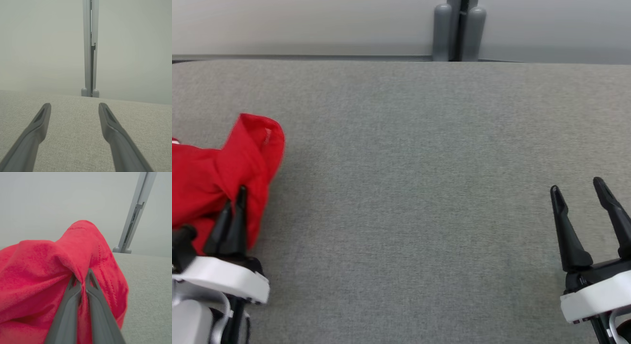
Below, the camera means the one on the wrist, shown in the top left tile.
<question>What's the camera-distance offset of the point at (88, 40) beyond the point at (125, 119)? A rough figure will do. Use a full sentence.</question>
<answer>Compared with the point at (125, 119), the point at (88, 40) is farther from the lens by 32cm.</answer>
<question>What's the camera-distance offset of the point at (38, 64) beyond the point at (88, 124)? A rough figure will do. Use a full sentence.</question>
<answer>Compared with the point at (88, 124), the point at (38, 64) is farther from the lens by 46cm.</answer>
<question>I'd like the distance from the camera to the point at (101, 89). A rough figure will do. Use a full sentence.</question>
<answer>The distance between the camera and the point at (101, 89) comes out to 73cm.</answer>
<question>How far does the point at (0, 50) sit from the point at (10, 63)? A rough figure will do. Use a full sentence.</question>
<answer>The estimated distance from the point at (0, 50) to the point at (10, 63) is 11cm.</answer>
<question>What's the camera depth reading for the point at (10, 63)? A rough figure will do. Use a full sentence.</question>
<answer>The depth of the point at (10, 63) is 78cm.</answer>
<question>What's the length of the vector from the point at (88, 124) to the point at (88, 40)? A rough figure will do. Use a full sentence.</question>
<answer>A straight line from the point at (88, 124) to the point at (88, 40) would be 48cm long.</answer>
